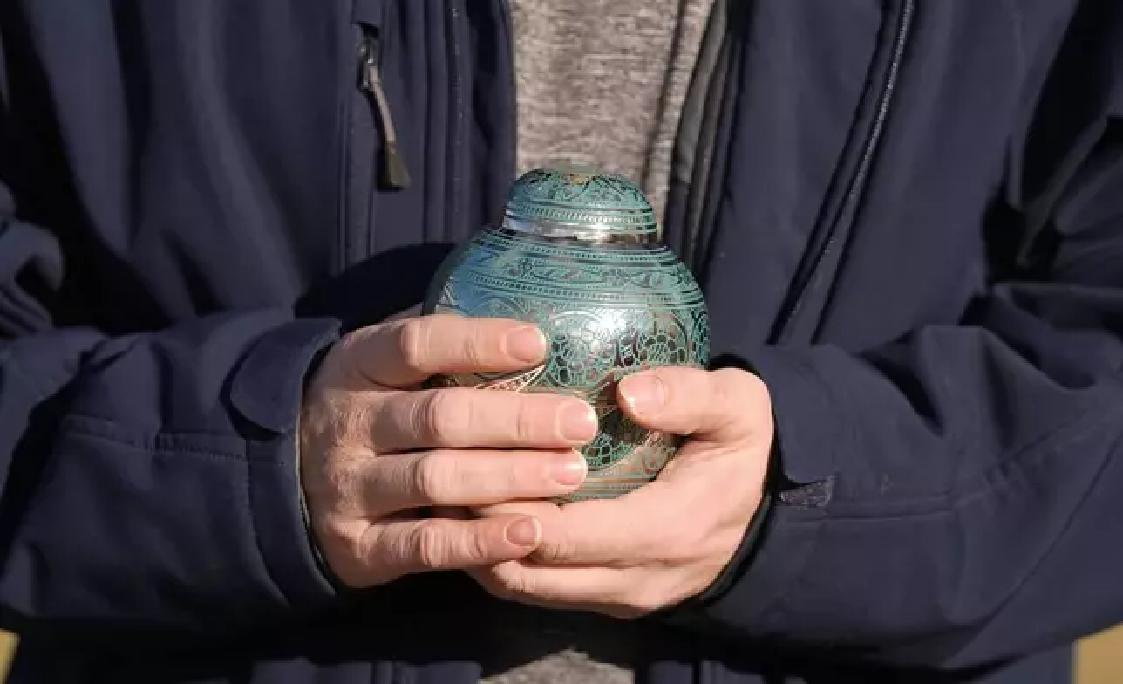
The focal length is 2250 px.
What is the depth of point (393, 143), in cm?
78.8
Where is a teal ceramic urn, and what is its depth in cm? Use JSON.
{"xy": [585, 304], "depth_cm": 71.0}
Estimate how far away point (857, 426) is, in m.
0.753
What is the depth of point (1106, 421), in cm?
76.9
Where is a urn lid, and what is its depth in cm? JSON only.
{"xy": [581, 206], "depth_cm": 73.0}
